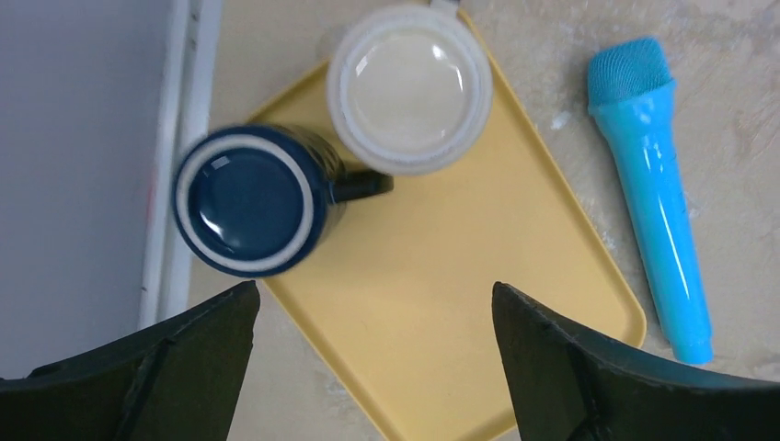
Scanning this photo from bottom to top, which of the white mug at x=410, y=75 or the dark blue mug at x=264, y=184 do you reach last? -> The white mug.
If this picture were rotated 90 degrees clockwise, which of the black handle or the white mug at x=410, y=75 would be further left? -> The black handle.
